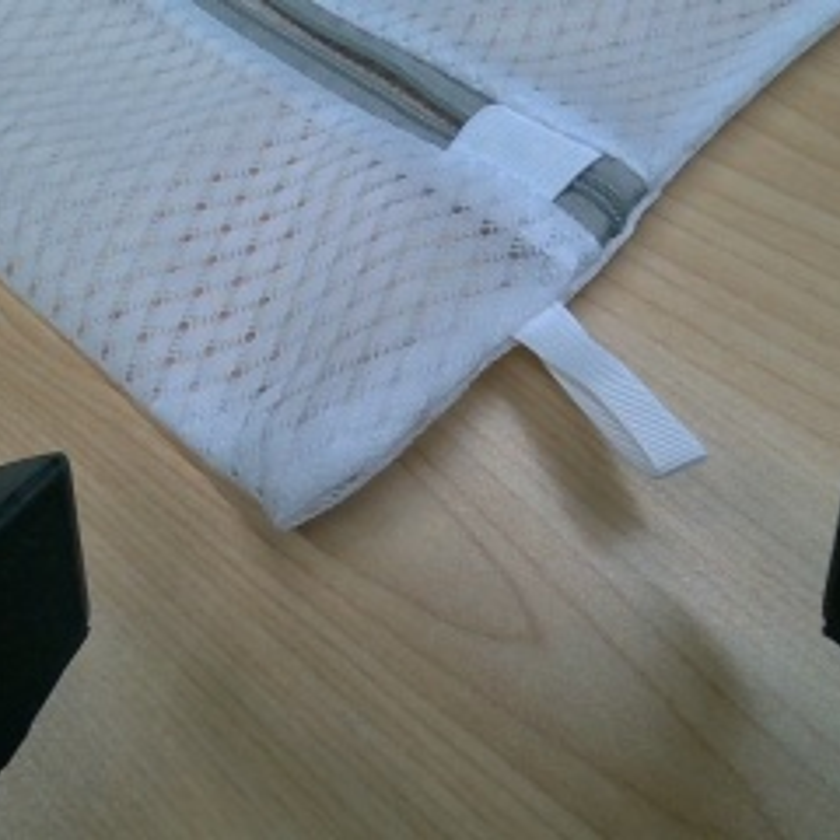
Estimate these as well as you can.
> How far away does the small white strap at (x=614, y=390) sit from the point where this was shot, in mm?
It's roughly 125 millimeters from the lens.
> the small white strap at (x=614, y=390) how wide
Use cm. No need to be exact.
Around 1 centimeter, I'd say.
